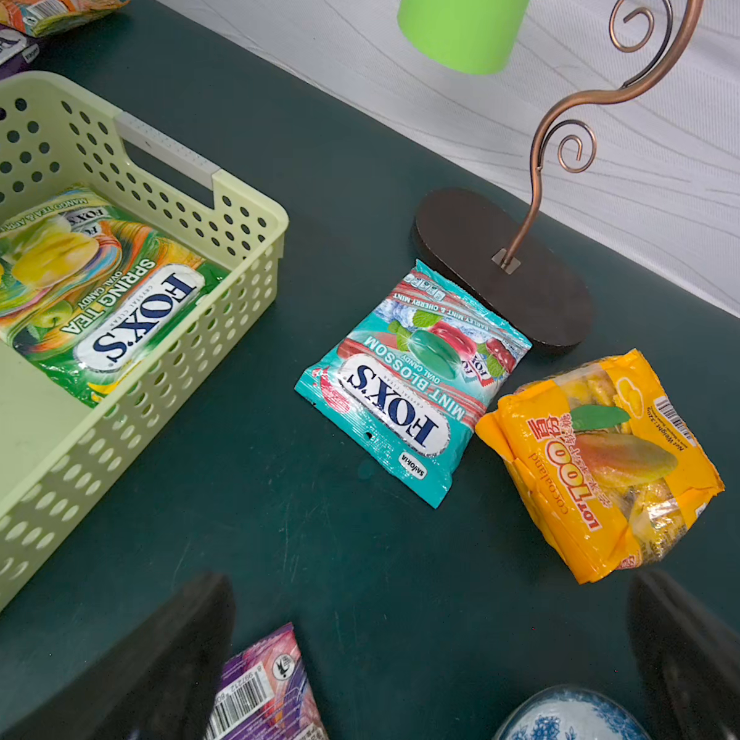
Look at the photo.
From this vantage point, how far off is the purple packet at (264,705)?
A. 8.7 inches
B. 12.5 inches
A
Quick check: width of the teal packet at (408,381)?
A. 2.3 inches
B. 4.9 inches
B
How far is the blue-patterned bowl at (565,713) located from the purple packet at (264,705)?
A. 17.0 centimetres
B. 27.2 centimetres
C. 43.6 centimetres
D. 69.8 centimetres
A
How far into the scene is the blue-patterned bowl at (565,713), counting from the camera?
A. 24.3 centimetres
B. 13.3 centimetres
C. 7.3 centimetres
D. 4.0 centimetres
A
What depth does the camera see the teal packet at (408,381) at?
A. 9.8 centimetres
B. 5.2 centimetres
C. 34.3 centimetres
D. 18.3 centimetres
C
